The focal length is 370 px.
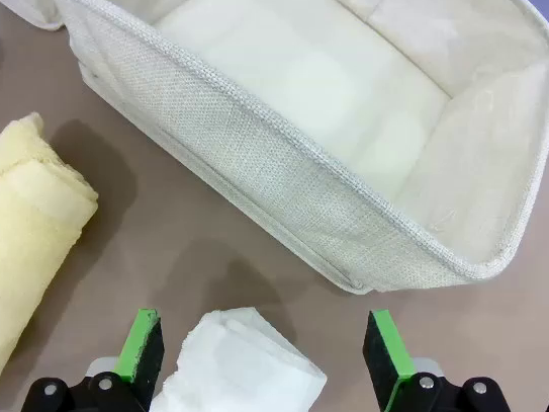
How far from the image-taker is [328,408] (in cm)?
24.1

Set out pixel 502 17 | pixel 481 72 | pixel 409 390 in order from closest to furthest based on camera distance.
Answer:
pixel 409 390
pixel 502 17
pixel 481 72

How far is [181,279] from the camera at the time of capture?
23.5 centimetres

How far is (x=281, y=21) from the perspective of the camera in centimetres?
27.5

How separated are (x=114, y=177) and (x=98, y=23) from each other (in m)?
0.12

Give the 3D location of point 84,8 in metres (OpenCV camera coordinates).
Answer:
(-0.085, -0.088, 0.131)

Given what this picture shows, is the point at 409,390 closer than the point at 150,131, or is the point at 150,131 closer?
the point at 409,390

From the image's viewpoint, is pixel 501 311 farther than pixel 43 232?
Yes

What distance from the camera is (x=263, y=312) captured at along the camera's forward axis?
0.791 feet

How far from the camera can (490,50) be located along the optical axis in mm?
242

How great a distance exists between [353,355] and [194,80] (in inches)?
8.53

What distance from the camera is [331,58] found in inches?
10.98

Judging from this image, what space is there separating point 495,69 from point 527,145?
0.11 metres

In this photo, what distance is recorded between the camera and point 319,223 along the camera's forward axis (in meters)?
0.19

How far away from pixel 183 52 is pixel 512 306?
0.34 m

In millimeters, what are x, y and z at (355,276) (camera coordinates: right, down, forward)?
(54, 47, 234)

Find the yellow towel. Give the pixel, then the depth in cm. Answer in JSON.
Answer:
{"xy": [13, 239], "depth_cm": 15.7}

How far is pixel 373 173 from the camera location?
0.887ft

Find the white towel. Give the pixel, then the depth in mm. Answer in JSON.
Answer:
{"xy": [241, 380], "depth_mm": 171}
